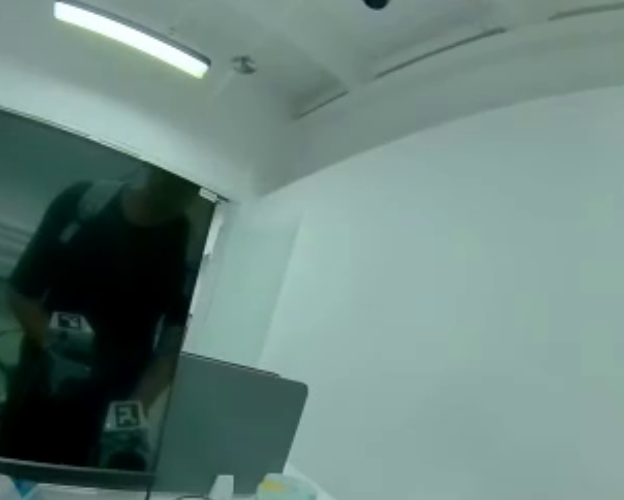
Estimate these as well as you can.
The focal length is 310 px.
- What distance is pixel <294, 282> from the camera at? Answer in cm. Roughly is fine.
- 220 centimeters
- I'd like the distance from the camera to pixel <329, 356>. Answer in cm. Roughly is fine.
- 170 centimeters
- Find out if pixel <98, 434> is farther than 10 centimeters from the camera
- yes
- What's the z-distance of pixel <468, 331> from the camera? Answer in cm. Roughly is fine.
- 123 centimeters
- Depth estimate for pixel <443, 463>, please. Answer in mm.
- 1019 millimeters
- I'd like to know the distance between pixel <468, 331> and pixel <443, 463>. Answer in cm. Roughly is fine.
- 54 centimeters
